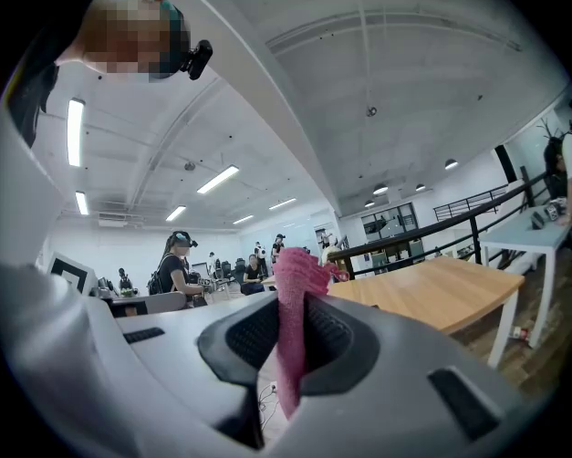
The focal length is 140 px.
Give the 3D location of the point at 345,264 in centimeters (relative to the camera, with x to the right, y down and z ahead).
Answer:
(56.0, 33.7, 122.0)

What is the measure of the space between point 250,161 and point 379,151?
379.4cm

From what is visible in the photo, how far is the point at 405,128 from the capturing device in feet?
7.494

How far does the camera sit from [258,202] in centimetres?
595.6

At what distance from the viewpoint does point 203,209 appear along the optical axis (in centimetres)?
533.8

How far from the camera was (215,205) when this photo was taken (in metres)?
5.323

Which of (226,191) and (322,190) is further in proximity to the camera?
(226,191)

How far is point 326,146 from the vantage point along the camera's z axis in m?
3.001

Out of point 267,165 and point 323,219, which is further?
point 323,219

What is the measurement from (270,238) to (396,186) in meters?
6.069

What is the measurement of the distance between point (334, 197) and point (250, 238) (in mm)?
4319

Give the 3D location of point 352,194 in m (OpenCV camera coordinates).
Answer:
(2.989, -1.533, 5.676)

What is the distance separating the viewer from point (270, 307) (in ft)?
0.289

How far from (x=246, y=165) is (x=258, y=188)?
1.405 metres

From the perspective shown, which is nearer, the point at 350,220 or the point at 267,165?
the point at 267,165

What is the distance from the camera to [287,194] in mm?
5703

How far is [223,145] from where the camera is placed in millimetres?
2646

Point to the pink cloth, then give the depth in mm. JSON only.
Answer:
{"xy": [292, 307], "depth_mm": 94}
